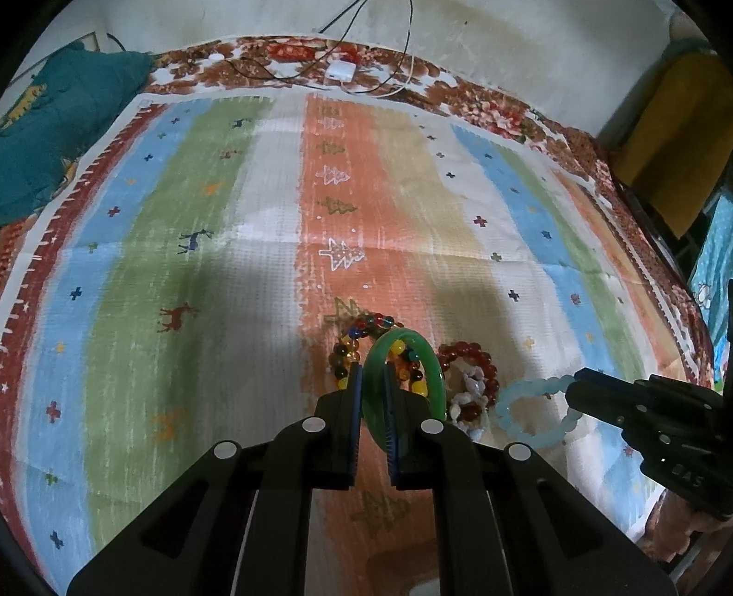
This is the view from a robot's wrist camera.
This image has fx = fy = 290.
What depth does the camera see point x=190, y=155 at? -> The depth of point x=190, y=155 is 0.296 m.
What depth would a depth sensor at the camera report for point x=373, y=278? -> Along the camera's viewing axis, point x=373, y=278 is 0.260 m out.
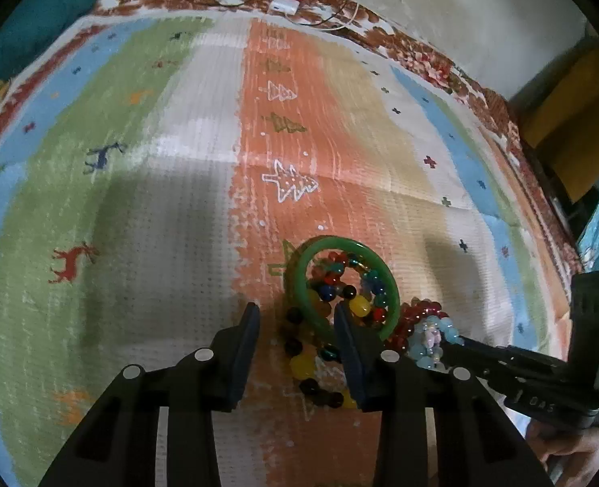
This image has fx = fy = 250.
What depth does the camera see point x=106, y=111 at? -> The depth of point x=106, y=111 is 0.145 m.
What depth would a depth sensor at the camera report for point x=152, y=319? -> Along the camera's viewing axis, point x=152, y=319 is 0.106 m out.
